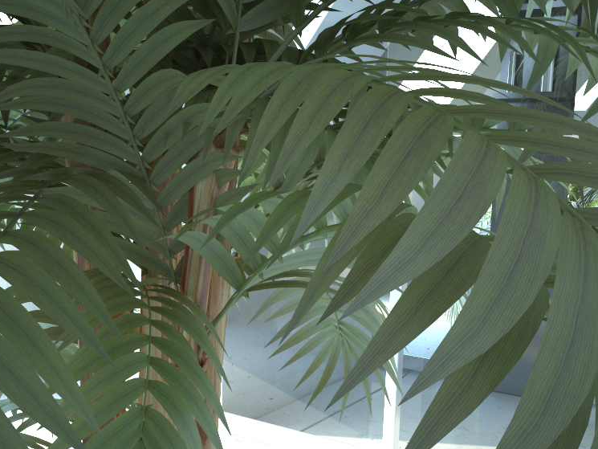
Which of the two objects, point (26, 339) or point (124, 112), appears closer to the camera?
point (26, 339)

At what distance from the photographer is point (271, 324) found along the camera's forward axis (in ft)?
6.49

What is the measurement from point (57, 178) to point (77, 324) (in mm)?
161

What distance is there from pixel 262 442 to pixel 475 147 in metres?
1.91

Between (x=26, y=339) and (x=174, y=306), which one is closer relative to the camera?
(x=26, y=339)

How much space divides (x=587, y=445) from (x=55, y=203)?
56.4 inches

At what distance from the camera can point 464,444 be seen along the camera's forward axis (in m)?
1.69

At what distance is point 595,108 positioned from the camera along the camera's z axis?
63cm

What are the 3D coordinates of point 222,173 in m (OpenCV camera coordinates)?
(-0.05, -0.03, 0.49)

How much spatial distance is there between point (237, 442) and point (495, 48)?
1.25 meters

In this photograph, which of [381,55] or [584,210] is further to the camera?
[381,55]

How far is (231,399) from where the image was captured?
81.3 inches

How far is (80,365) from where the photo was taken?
0.41 metres

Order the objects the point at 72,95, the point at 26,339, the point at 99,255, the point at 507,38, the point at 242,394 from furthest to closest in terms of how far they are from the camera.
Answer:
the point at 242,394 > the point at 507,38 > the point at 72,95 > the point at 99,255 > the point at 26,339

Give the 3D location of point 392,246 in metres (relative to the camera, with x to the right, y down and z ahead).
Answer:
(0.03, 0.01, 0.25)

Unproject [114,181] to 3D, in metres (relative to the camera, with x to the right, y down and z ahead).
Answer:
(-0.12, -0.03, 0.48)

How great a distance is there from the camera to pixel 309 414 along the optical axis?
1923 mm

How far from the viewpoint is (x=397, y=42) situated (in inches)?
18.3

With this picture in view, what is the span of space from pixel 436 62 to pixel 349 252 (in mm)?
1512

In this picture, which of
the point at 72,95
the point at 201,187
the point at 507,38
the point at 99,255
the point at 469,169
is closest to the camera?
the point at 469,169

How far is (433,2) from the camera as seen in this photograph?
1.84 feet

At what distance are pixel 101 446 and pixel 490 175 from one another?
0.90ft

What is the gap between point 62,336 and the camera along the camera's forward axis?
17.4 inches
